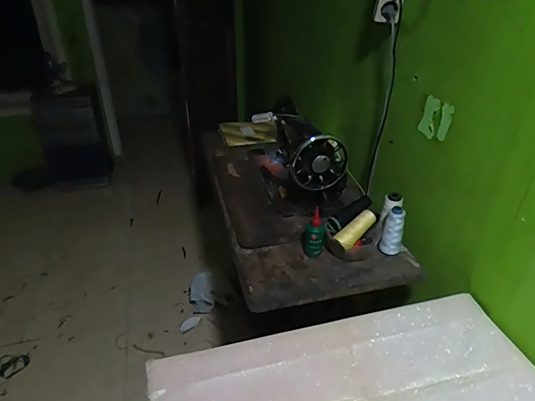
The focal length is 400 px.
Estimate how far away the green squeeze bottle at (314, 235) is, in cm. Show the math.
Edges: (317, 206), (309, 257)
True size ≈ 11.3 cm
Size in the image = √((317 - 309)² + (257 - 206)²) = 52 px
Distance from the camera = focal length × true size / size in the image = 400 × 11.3 / 52 = 86.9 cm
